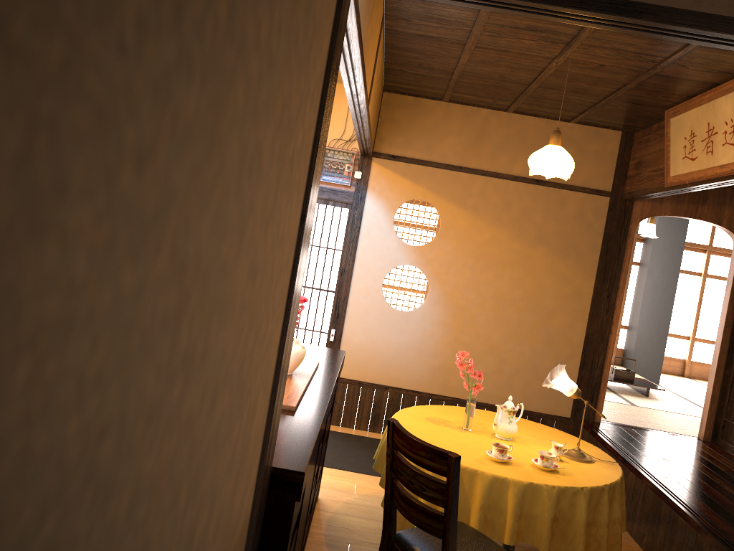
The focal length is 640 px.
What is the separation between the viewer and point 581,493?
309 centimetres

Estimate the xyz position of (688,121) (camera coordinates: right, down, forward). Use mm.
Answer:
(2226, -937, 4401)

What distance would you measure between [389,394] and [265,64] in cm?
497

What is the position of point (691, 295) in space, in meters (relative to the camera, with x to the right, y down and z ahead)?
(7.15, 0.84, 14.02)

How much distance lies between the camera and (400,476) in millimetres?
2666

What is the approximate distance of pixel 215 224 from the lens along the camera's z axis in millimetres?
876

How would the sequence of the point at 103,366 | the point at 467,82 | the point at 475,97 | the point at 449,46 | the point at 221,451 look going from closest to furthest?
the point at 103,366
the point at 221,451
the point at 449,46
the point at 467,82
the point at 475,97

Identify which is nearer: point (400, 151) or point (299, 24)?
point (299, 24)

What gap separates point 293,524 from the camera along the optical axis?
6.71 feet

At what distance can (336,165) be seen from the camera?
5.68 metres

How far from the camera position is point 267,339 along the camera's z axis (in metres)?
1.52

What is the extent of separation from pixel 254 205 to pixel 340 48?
91 cm

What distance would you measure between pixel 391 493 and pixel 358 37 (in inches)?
74.6

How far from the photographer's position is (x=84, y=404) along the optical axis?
1.81 feet

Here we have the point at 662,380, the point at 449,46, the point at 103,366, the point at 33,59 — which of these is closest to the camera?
the point at 33,59

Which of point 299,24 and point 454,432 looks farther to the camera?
point 454,432

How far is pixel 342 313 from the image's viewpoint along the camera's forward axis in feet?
18.8

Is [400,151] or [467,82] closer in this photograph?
[467,82]

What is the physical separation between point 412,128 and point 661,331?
206 inches

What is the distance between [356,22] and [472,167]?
11.8ft

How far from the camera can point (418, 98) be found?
567 centimetres

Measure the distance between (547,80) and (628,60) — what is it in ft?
2.47

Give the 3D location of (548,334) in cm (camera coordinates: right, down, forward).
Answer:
(163, 69, 569)
